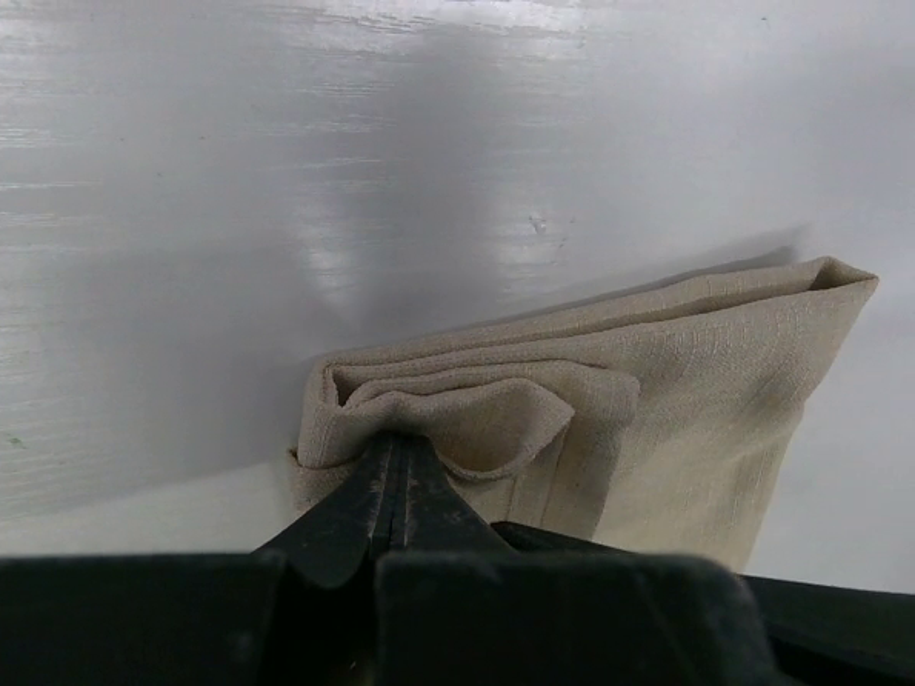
Should the hand be moved left or right to match up with the cloth at x=629, y=422? right
How far should the end effector advance along its axis to be level with the cloth at x=629, y=422? Give it in millimeters. No need to be exact. 12
